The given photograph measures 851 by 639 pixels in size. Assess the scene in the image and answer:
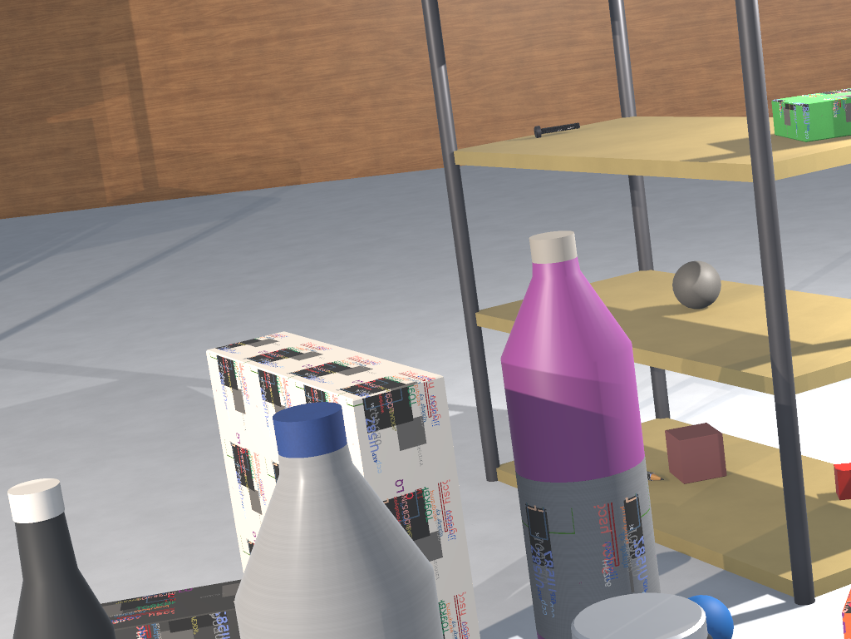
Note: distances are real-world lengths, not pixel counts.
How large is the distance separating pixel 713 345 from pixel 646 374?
0.626m

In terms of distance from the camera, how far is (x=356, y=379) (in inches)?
33.12

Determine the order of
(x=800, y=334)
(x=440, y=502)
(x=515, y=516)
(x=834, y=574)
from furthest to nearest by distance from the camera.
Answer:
1. (x=515, y=516)
2. (x=800, y=334)
3. (x=834, y=574)
4. (x=440, y=502)

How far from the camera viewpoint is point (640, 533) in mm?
1081

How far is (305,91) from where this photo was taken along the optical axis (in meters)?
4.468

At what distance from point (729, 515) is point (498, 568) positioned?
201 millimetres

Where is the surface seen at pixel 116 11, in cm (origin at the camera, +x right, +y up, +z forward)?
(-85.9, 85.6, 452.4)

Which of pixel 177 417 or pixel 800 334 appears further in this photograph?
pixel 177 417

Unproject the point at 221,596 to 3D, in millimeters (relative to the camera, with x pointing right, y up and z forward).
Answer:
(-147, -200, 1173)

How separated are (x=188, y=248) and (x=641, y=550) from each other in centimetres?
258.9

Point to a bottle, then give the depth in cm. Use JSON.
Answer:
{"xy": [576, 443], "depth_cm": 105.4}

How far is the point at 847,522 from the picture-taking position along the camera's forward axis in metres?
1.321

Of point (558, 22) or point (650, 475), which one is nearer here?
point (650, 475)

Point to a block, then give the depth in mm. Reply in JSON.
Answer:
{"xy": [696, 453], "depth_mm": 1469}

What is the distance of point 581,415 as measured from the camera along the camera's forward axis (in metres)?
1.050

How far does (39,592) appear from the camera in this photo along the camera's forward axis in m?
0.938

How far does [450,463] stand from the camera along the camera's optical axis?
32.75 inches

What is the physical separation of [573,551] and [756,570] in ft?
0.804

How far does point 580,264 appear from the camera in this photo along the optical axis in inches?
106.70
